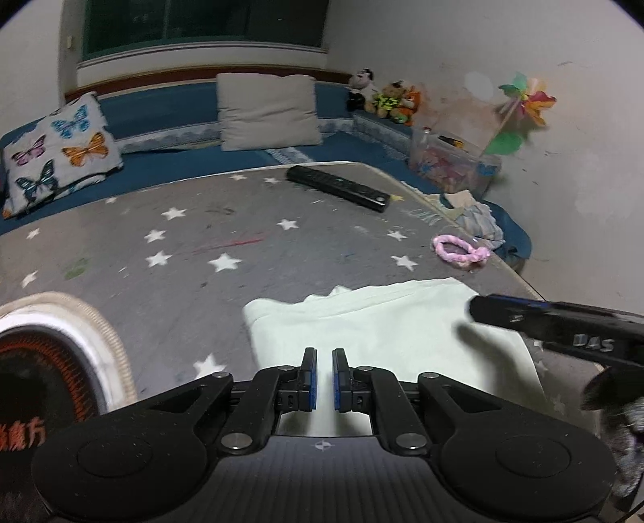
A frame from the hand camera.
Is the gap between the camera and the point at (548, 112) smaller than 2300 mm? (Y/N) Y.
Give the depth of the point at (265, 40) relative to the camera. 1873 mm.
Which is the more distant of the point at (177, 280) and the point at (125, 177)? The point at (125, 177).
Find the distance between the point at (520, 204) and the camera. 1223 mm.
